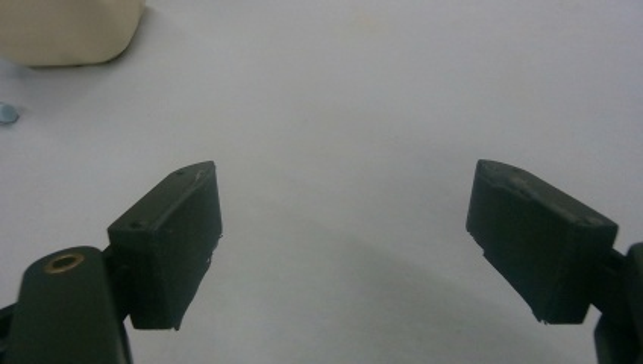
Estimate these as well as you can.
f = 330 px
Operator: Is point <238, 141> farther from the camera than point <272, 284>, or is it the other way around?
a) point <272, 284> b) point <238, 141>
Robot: b
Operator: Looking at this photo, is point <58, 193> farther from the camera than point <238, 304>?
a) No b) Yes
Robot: b
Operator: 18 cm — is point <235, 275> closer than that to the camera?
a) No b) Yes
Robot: b
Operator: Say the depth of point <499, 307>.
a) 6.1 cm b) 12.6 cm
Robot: b
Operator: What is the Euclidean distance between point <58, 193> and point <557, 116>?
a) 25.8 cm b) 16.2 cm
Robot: a
